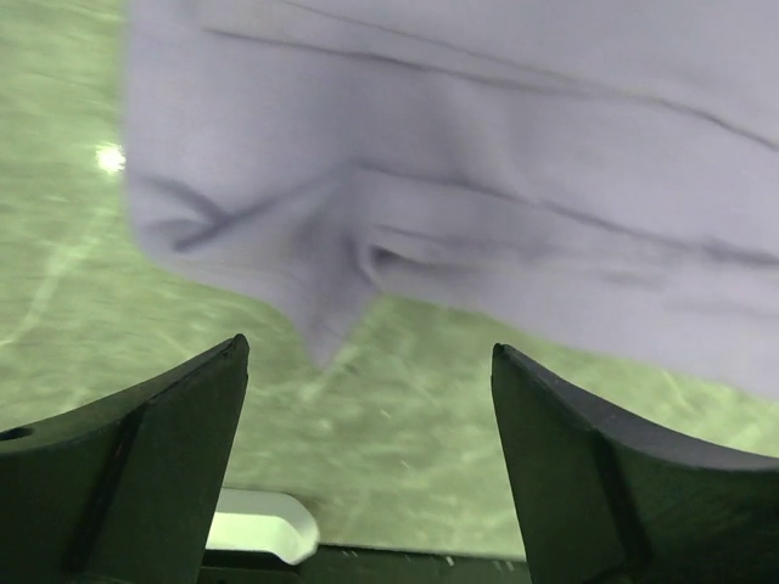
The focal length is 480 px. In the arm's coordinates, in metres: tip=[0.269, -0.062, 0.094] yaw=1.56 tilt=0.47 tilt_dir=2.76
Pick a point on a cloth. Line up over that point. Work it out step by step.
Cloth: pixel (553, 167)
Spot straight below the gripper: (344, 254)
Offset right in the image ≈ 0.099 m
Offset up in the image ≈ 0.040 m
Image right, in the arm's axes = (cos(yaw), sin(yaw)) = (cos(1.56), sin(1.56)) = (0.011, 1.000)
Image up, in the arm's axes = (-sin(yaw), cos(yaw)) = (-1.000, 0.011)
Move = offset right × image right + offset up × image up = 0.099 × (0.011, 1.000) + 0.040 × (-1.000, 0.011) = (-0.039, 0.099) m
New position = tip + move = (0.269, -0.062) + (-0.039, 0.099) = (0.230, 0.037) m
Length of the move = √((-0.039)² + 0.099²) = 0.106 m
Lined up before the move (within 0.02 m)? 0.106 ≥ 0.02, so no
